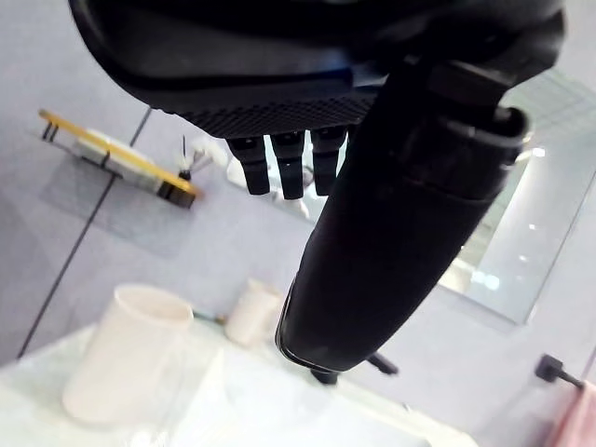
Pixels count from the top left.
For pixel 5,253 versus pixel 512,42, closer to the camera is pixel 512,42.
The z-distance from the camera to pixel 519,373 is 706 mm.
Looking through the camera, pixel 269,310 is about 602 mm away.
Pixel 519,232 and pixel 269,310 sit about 670 mm from each other.
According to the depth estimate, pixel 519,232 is 747 mm from the camera.
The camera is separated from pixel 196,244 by 652 mm.
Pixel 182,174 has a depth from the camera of 634 mm.
